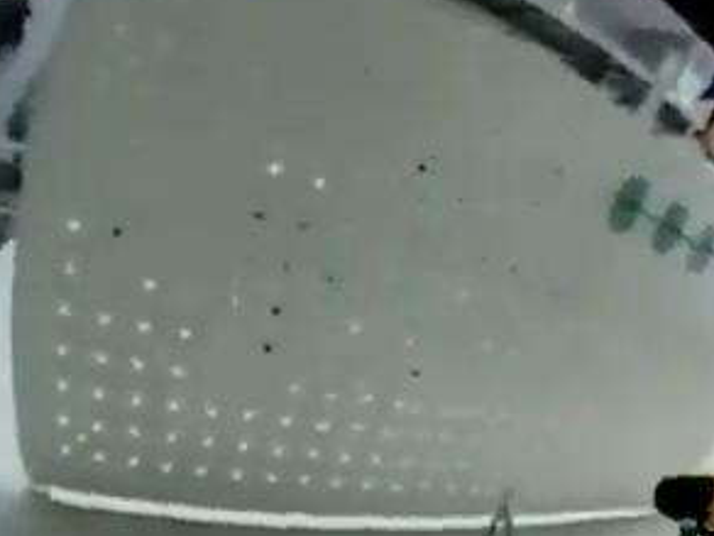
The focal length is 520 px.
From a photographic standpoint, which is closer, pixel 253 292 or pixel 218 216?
pixel 218 216

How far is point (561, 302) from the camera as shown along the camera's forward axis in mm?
350

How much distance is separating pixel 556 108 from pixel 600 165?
0.176 ft

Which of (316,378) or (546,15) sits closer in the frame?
(316,378)

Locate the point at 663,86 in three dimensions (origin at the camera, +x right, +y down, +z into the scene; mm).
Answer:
(1549, -1057, 2336)

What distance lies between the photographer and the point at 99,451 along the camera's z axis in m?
0.311

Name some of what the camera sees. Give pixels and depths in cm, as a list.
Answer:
- pegboard (360,282): 31.0 cm

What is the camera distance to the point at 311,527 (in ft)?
1.241

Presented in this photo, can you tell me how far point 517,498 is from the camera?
16.93 inches

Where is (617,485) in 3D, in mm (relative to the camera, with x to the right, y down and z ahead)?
(273, 230, 468)

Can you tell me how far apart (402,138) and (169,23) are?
14.2cm

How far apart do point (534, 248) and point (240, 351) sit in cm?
19.7

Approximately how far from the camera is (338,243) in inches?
11.73

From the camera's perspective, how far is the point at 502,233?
317 mm

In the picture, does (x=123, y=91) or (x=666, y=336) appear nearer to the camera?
(x=123, y=91)

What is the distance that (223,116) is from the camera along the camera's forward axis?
25.6cm

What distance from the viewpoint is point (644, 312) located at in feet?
1.224

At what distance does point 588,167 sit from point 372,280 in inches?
6.12
